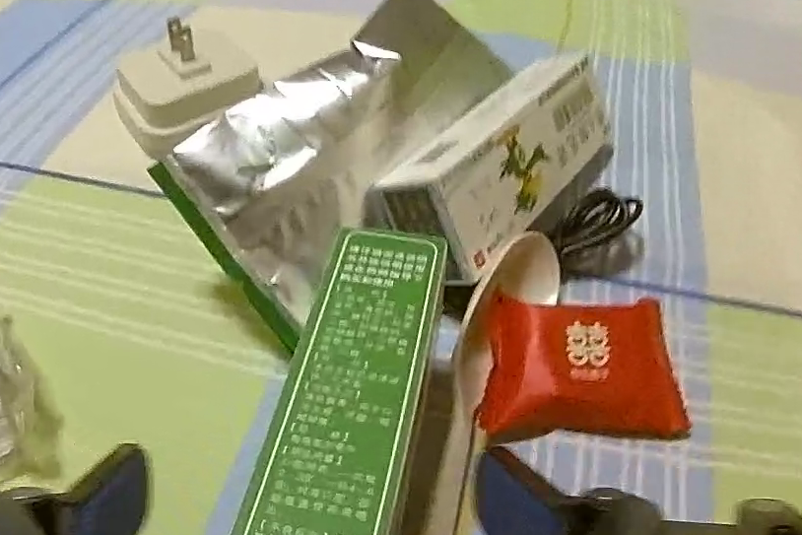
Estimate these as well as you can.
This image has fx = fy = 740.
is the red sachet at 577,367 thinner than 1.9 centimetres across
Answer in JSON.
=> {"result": false}
